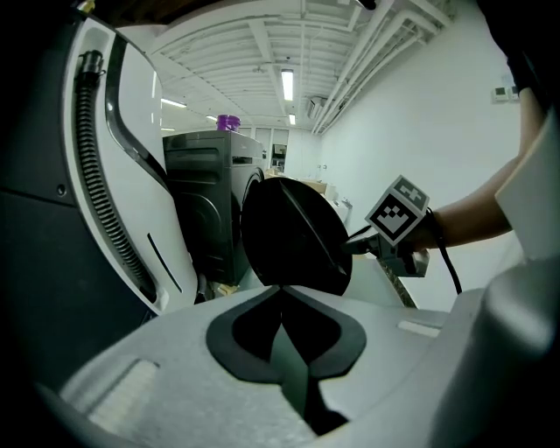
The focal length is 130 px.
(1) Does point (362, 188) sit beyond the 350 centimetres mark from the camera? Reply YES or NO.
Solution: NO.
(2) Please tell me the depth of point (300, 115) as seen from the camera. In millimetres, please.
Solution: Roughly 3709 millimetres.
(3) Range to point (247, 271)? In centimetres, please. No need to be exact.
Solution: Roughly 90 centimetres.
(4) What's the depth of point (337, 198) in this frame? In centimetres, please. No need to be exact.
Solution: Roughly 265 centimetres.
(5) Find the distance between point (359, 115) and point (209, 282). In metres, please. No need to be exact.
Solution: Roughly 3.14 metres.
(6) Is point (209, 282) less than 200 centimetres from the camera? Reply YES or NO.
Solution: YES.
